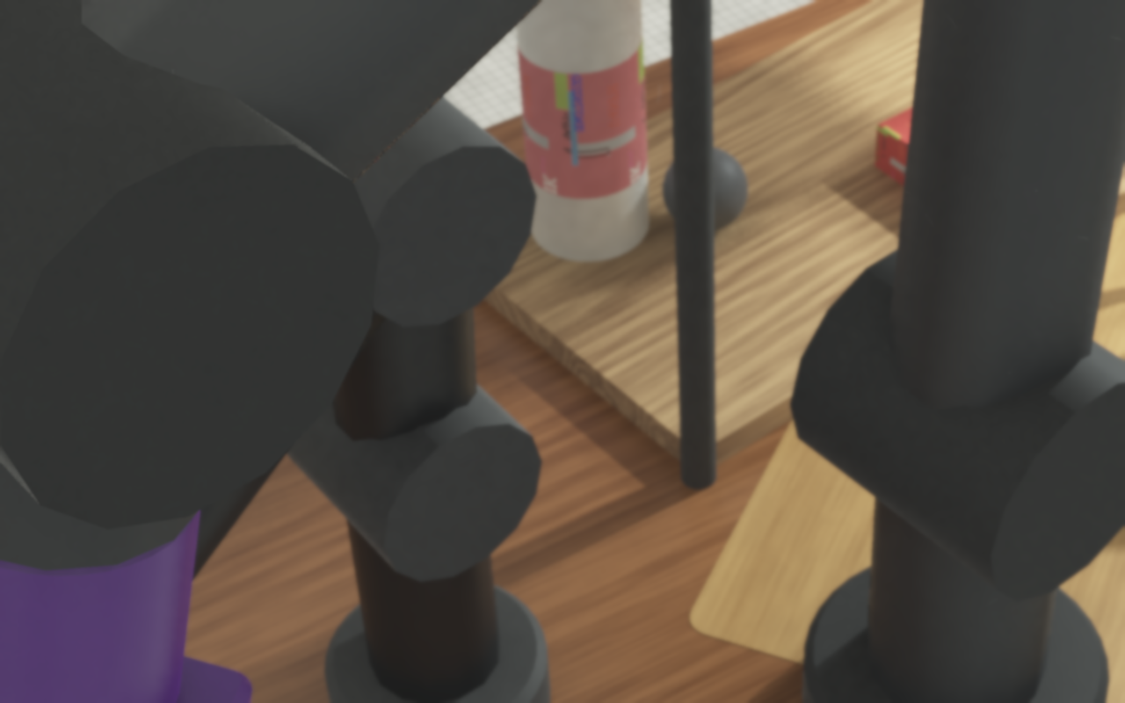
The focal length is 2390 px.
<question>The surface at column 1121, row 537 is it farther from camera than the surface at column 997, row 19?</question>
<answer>yes</answer>
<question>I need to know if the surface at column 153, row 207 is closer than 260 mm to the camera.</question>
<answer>no</answer>
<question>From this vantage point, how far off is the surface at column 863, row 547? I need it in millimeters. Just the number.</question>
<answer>1060</answer>
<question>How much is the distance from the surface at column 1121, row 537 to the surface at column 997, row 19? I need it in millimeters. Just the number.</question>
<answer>394</answer>
